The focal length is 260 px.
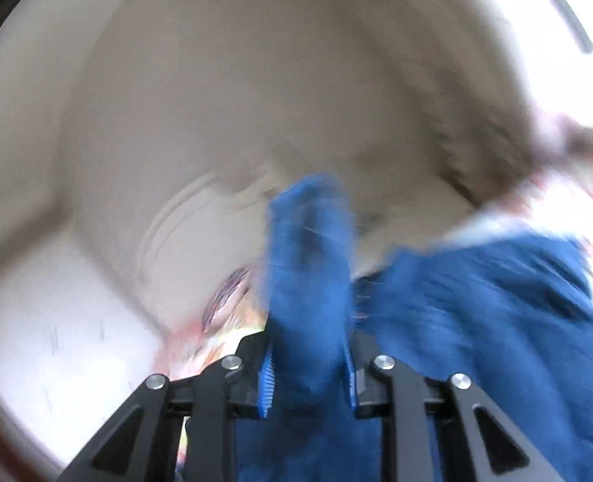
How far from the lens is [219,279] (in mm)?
1400

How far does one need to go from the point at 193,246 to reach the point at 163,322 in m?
0.973

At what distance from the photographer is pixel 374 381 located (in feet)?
0.224

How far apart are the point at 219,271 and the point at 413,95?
50.16 inches

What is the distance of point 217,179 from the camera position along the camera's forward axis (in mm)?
1146

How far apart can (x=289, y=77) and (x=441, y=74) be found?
0.587 metres

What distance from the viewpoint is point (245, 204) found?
1143 millimetres

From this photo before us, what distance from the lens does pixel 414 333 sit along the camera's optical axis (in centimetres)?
23.0

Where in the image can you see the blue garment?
[310,268]

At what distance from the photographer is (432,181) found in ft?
2.894

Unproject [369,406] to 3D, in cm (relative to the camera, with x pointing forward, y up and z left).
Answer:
(6.1, -4.9, -2.1)

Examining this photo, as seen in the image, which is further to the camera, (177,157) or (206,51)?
(177,157)

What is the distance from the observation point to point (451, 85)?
49.0cm

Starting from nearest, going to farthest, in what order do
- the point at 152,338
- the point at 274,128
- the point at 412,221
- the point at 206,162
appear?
the point at 412,221 → the point at 274,128 → the point at 206,162 → the point at 152,338

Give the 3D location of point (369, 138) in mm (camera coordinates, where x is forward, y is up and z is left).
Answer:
(910, 401, -281)

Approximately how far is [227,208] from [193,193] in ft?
0.684

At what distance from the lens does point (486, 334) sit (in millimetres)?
165

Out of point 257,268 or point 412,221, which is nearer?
point 412,221
